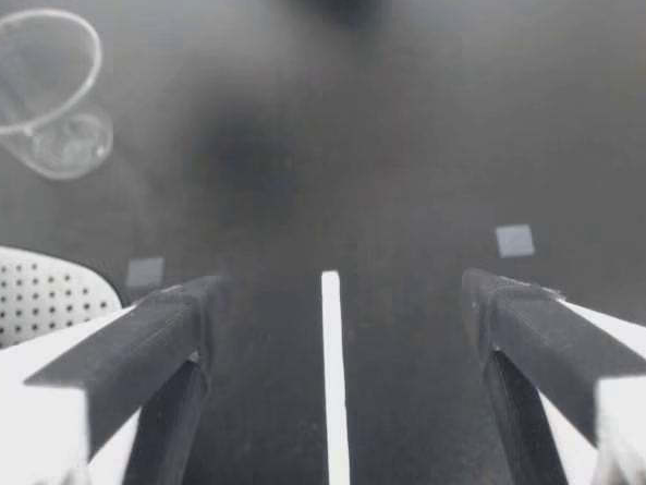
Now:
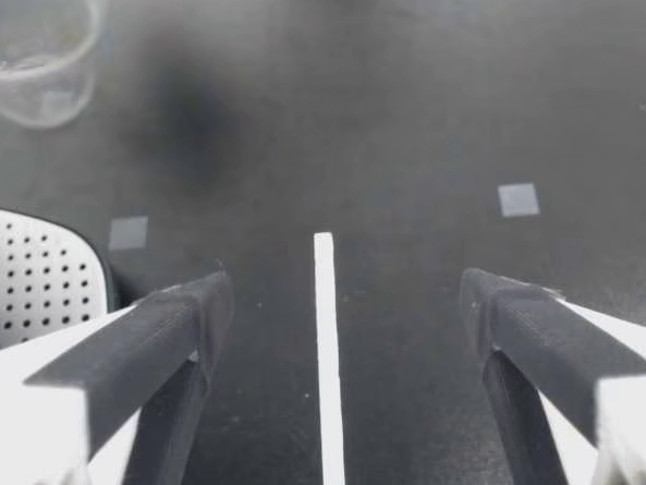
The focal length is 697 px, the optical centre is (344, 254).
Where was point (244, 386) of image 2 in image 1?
[255, 417]
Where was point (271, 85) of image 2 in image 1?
[280, 133]
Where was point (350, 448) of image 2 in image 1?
[356, 476]
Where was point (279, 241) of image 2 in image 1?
[288, 279]
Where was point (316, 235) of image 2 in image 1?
[323, 275]
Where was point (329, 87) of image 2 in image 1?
[334, 135]
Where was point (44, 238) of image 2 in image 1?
[66, 277]
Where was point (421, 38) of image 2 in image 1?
[420, 89]
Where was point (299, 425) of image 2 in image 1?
[307, 454]
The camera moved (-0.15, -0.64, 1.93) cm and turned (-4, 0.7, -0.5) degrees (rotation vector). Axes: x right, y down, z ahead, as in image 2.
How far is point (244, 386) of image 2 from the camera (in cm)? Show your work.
Same point in image 1: (255, 417)
Lens distortion: small
Corrected for the turn = (255, 417) rotated by (4, -0.7, 0.5) degrees = (246, 366)
Disparity in y = 366 - 386 = -20 px
Pixels from centre = 366 - 254 = 112 px
Depth = (focal length * move down - pixels from centre * move ahead) / disparity = (697 * (-0.64) - 112 * 1.93) / (-20) = (-446.08 - 216.16) / (-20) = -662.24 / (-20) = 33.1 cm
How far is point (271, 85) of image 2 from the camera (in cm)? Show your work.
Same point in image 1: (280, 133)
Lens distortion: small
Corrected for the turn = (280, 133) rotated by (4, -0.7, 0.5) degrees = (272, 81)
Disparity in y = 81 - 85 = -4 px, too small to triangulate
Estimated depth ~ 41.3 cm
